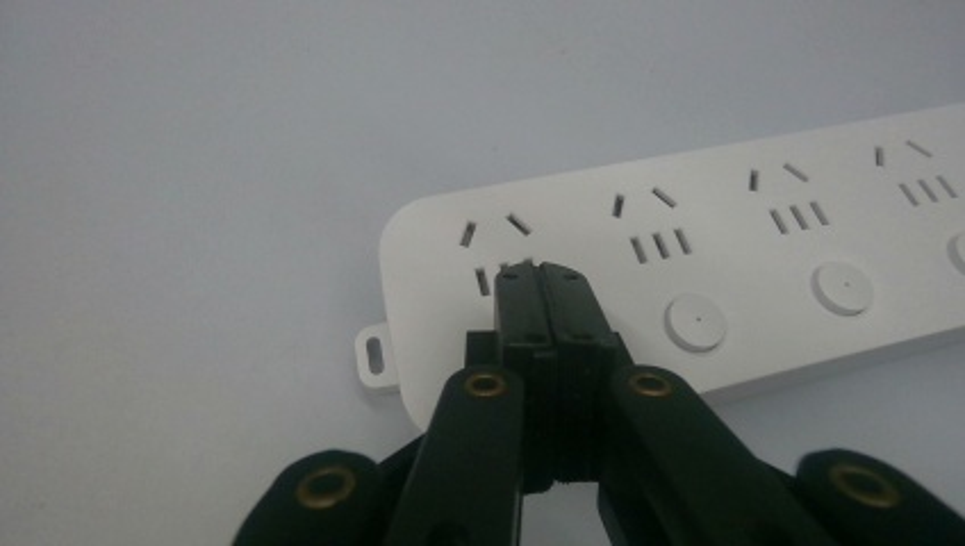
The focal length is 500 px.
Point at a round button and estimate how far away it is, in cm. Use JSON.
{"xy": [695, 319], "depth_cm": 11.9}
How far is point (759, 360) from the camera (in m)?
0.117
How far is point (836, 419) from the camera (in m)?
0.143
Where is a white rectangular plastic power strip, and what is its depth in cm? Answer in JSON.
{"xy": [765, 253], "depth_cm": 13.0}
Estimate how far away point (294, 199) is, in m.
0.168
